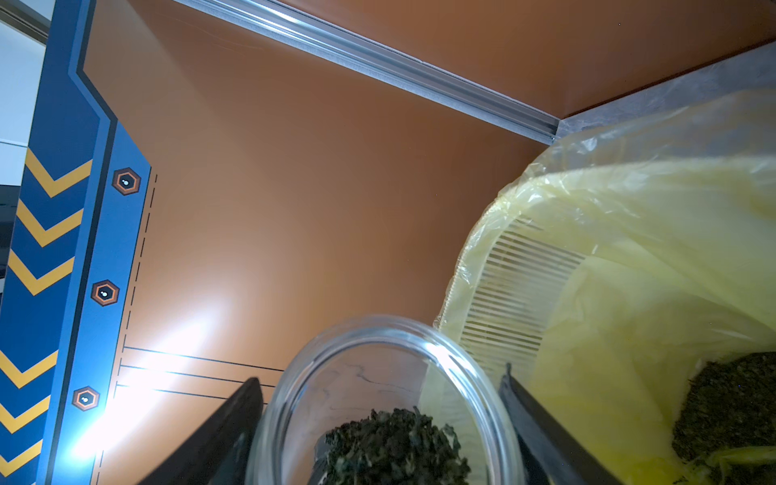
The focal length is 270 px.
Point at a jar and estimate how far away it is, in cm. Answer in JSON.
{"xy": [410, 376], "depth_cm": 9.5}
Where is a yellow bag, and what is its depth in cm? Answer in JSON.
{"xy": [642, 206], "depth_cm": 12.1}
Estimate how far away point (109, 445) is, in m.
0.537
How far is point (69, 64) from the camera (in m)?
0.468
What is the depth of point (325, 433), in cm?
9.0
